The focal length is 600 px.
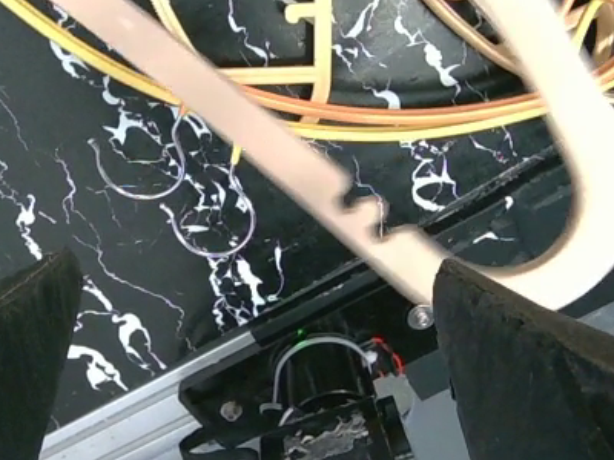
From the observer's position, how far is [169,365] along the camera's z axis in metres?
0.423

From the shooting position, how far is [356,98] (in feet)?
1.121

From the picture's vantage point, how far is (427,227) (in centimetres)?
39.2

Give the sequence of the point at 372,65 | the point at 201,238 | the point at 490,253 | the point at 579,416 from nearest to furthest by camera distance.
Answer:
the point at 579,416
the point at 372,65
the point at 201,238
the point at 490,253

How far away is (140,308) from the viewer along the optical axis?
1.286 ft

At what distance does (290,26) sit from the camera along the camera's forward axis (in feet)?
1.040

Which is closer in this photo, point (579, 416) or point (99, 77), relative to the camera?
point (579, 416)

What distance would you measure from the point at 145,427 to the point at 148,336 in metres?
0.086

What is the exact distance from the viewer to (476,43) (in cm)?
32.7

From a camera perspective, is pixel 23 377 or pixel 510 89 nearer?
pixel 23 377

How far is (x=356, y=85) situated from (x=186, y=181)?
114mm

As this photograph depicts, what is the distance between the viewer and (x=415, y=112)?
1.032 ft

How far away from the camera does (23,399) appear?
0.373ft

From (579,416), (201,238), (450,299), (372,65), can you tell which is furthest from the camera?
(201,238)

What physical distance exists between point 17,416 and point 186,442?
358 mm

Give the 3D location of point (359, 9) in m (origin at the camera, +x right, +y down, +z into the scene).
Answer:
(0.028, -0.118, 0.317)

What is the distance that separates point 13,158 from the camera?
0.331 metres

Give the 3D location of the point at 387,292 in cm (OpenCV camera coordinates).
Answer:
(5.4, 4.1, 41.4)

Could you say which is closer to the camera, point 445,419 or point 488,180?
point 488,180

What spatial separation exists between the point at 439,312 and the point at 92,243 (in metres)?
0.273

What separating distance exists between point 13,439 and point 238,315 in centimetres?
29.4

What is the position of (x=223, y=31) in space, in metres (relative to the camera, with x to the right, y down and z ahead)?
(-0.045, -0.106, 0.313)

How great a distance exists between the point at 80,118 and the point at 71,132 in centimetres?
1.0
